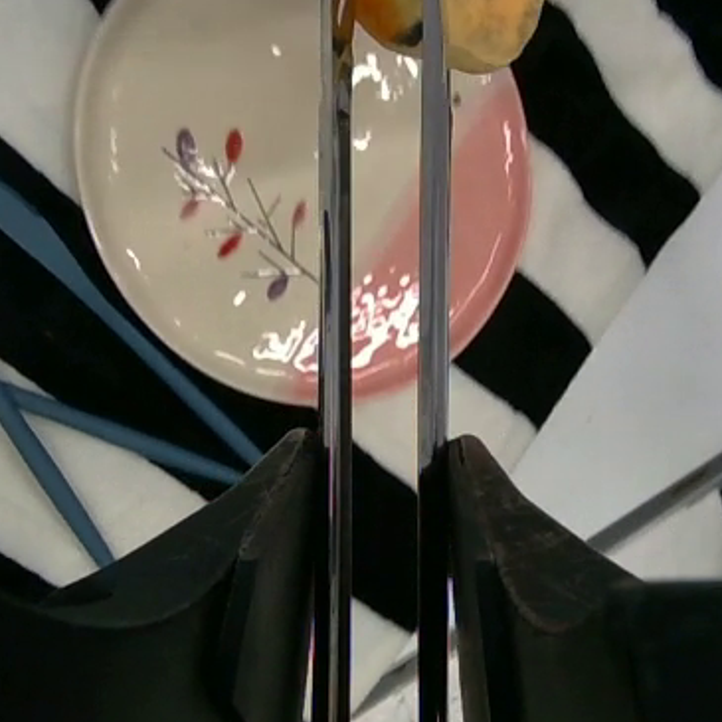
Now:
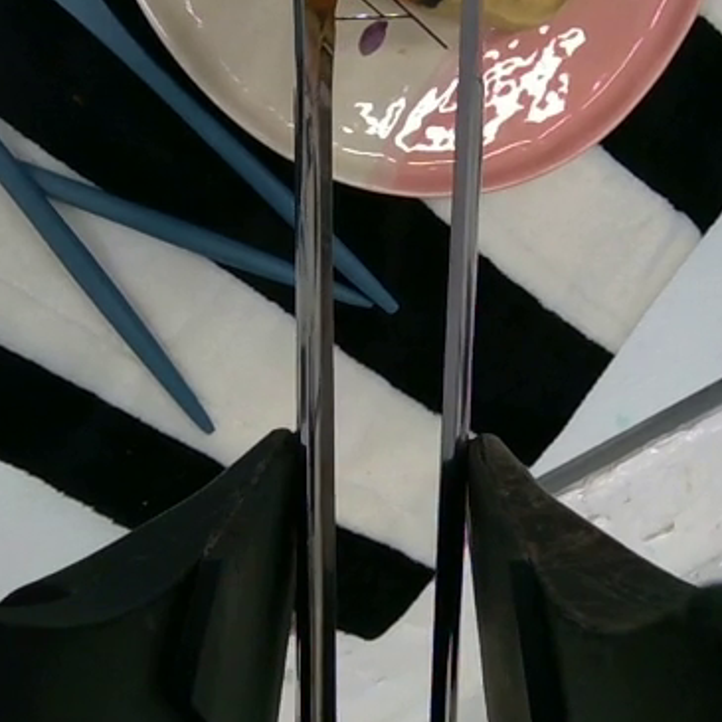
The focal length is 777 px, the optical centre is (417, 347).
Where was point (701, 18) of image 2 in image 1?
[517, 273]
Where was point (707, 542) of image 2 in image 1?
hidden
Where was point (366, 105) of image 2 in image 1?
[273, 335]
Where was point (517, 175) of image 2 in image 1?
[387, 388]
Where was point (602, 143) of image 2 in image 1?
[453, 361]
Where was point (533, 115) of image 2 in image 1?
[399, 343]
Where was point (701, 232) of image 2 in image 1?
[536, 428]
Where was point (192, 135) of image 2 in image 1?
[137, 360]
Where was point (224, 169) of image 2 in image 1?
[161, 385]
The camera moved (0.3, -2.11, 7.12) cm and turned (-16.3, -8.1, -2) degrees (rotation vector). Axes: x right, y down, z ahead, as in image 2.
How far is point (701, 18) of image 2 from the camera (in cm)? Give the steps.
In image 1: (517, 273)
Lens distortion: small
With the camera's turn undone = (517, 273) rotated by (16.3, 8.1, 2) degrees = (651, 37)
Shift in x = 651 - 701 = -50 px
Pixels from centre = 651 - 417 = 234 px
Depth = (focal length * move right - pixels from centre * move ahead) / shift = (777 * 0.3 - 234 * 7.12) / (-50) = (233.1 - 1666.08) / (-50) = -1432.98 / (-50) = 28.7 cm
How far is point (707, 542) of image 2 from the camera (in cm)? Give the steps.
In image 1: hidden, so can't triangulate
Depth by eye ≈ 40.1 cm
